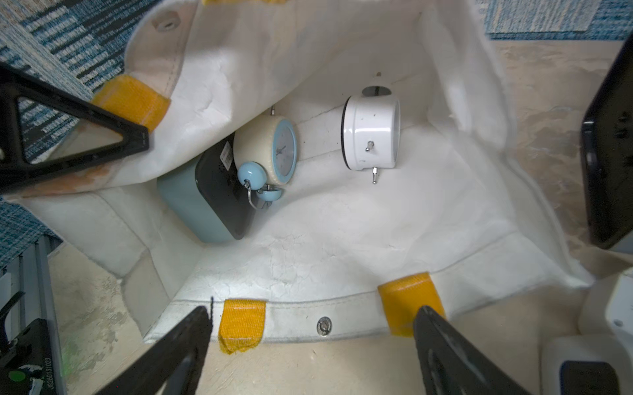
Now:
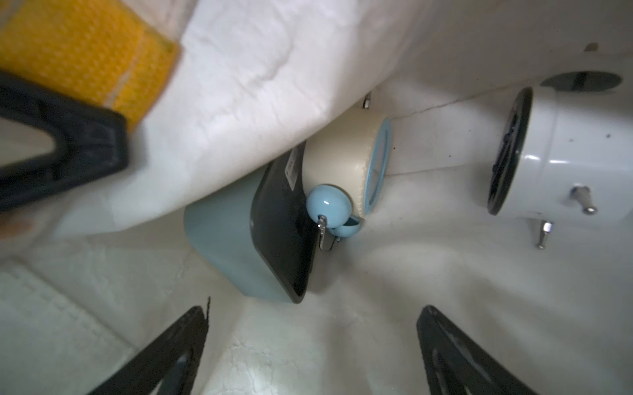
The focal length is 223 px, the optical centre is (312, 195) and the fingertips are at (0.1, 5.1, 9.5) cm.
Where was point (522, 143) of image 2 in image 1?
[343, 123]
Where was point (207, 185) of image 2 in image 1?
[181, 157]
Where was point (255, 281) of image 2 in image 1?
[208, 226]
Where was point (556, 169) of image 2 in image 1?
[359, 134]
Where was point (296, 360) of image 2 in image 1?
[236, 267]
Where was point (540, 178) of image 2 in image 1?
[355, 141]
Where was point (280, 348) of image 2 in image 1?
[226, 265]
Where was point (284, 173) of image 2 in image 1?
[219, 158]
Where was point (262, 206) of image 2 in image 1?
[203, 173]
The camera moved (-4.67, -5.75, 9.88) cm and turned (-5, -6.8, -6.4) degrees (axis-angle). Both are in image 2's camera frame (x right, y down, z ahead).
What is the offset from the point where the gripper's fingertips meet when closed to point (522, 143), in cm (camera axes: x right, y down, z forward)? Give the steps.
Match in image 1: (343, 123)
Lens distortion: small
Without the rotation = (343, 123) rotated by (5, 6.8, 6.4) degrees = (382, 104)
Disparity in x = 382 - 522 = -140 px
Pixels from centre = 382 - 312 = 70 px
Depth = (focal length * move right - pixels from centre * move ahead) / disparity = (223 * (-4.67) - 70 * 9.88) / (-140) = (-1041.41 - 691.6) / (-140) = -1733.01 / (-140) = 12.4 cm
Right of the camera: about 11.7 cm
Down from the camera: about -2.7 cm
Offset = (right, down, depth) - fingertips = (11.7, -2.7, 12.4) - (0.1, 5.1, 9.5) = (11.6, -7.8, 2.9) cm
Is that point where the fingertips would close? no
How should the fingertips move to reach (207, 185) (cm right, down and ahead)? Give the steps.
Match in image 1: (181, 157)
Lens distortion: small, but non-square pixels can throw off triangulation
Depth: about 8.6 cm
Right of the camera = (x - centre x) * depth / focal length = (207 - 312) * 8.6 / 223 = -4.0 cm
Down from the camera = (y - centre y) * depth / focal length = (185 - 195) * 8.6 / 223 = -0.4 cm
Offset = (right, down, depth) - fingertips = (-4.0, -0.4, 8.6) - (0.1, 5.1, 9.5) = (-4.1, -5.5, -0.9) cm
Is that point where the fingertips would close? no
